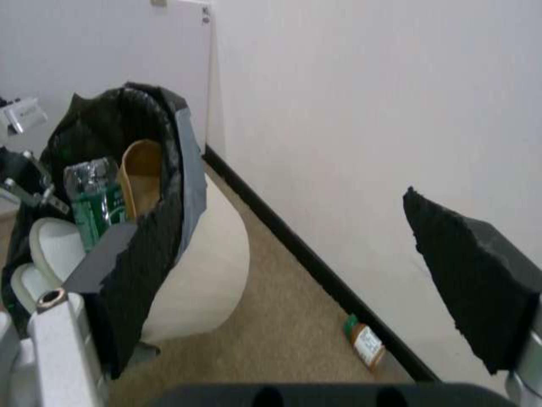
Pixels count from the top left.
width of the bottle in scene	5.5 centimetres
